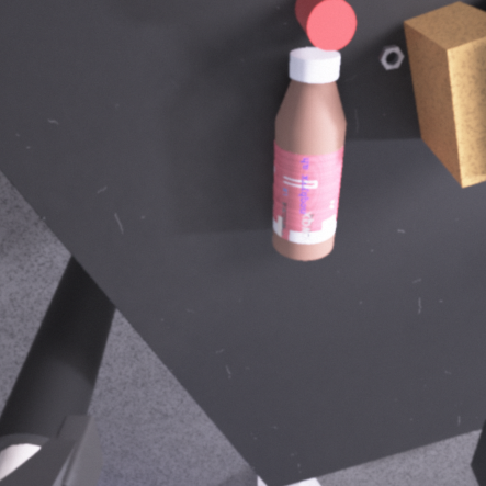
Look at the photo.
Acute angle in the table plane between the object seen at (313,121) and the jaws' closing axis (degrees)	89
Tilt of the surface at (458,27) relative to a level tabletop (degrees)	90
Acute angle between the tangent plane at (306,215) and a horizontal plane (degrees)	6
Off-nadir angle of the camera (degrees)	35
